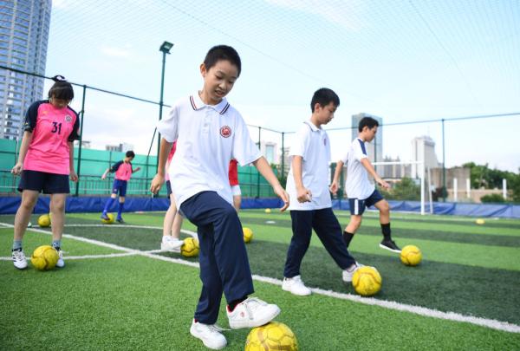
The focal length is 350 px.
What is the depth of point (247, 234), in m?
6.090
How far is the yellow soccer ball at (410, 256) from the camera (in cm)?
438.7
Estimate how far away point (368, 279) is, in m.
2.982
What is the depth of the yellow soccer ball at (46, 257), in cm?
355.1
